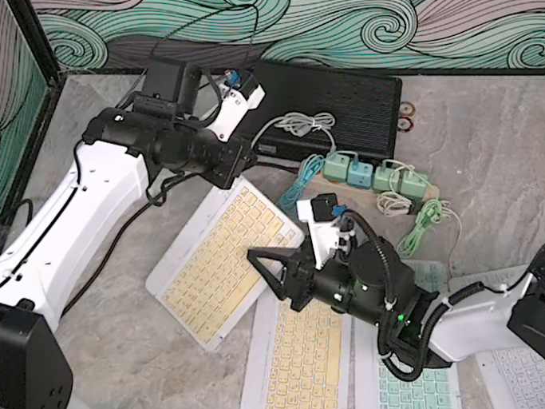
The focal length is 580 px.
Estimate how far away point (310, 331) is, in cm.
88.2
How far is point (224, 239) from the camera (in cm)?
84.0
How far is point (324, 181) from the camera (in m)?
1.018
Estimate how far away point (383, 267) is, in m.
0.626
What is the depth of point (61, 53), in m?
1.245
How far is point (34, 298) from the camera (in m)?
0.441
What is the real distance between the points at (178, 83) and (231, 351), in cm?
44.3
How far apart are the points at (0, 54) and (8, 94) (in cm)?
7.9
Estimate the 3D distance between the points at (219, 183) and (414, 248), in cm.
39.4
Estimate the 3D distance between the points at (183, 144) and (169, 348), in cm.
37.3
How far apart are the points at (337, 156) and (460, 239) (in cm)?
25.2
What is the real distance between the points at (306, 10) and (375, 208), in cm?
43.1
